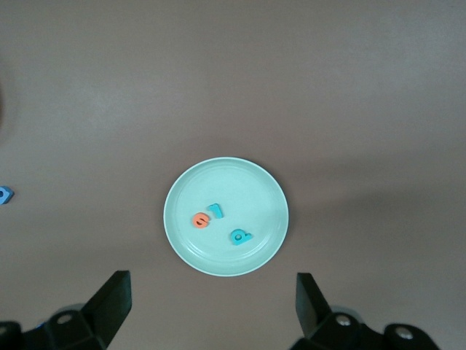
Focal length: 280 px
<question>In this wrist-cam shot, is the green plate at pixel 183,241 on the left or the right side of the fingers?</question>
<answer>Left</answer>
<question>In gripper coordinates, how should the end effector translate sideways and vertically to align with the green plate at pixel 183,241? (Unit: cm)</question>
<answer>7.3 cm left / 8.5 cm down</answer>
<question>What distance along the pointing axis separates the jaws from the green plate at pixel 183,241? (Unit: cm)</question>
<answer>30.1 cm</answer>
